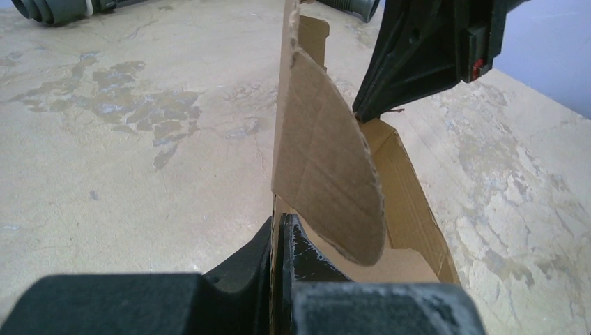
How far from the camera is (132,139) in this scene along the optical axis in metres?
0.29

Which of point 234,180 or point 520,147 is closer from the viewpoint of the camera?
point 234,180

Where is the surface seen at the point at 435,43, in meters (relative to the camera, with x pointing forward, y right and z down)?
(0.206, 0.094, -0.087)

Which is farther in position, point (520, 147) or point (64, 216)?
point (520, 147)

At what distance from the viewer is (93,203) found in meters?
0.24

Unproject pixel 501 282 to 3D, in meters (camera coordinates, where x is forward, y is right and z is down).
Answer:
(0.267, 0.182, 0.101)

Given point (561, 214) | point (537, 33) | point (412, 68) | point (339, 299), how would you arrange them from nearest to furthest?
point (339, 299) → point (412, 68) → point (561, 214) → point (537, 33)

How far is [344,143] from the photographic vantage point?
80mm

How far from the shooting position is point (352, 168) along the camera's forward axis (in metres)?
0.08

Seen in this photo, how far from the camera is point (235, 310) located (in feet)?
0.15

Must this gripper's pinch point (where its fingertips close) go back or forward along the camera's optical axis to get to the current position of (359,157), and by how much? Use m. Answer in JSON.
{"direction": "back", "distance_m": 0.068}

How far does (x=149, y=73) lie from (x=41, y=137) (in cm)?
13.2

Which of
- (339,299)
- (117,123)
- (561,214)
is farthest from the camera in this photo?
(561,214)

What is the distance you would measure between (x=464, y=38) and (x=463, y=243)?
18.9 centimetres

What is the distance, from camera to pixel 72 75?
12.85 inches

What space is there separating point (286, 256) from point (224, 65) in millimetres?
350

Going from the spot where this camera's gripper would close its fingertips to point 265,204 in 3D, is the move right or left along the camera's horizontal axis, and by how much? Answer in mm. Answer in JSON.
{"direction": "left", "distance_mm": 24}

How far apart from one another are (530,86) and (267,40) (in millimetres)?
507

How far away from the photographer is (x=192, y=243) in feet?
0.77

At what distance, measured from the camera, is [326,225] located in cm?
9.3

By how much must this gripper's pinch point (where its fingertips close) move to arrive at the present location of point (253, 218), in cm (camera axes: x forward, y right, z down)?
(11.1, -3.3, 1.7)

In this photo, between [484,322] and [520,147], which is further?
[520,147]

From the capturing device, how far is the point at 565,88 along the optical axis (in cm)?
53.5

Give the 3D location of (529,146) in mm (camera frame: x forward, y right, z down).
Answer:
(412, 319, -33)

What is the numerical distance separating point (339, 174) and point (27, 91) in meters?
0.37

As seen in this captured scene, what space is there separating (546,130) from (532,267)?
271 mm

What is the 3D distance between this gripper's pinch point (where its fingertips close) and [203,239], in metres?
0.12
